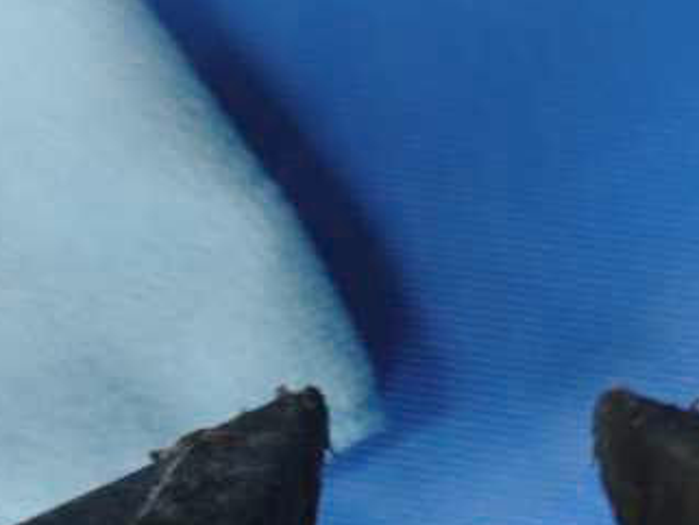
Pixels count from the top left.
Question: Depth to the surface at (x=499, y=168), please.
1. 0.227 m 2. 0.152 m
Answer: 1.

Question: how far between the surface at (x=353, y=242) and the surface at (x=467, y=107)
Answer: 0.028 m

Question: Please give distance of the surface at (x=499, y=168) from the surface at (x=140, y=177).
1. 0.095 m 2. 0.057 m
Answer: 2.

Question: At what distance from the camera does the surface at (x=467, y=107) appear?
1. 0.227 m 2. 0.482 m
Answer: 1.

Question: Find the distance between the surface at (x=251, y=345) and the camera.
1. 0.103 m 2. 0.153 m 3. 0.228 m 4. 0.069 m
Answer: 3.

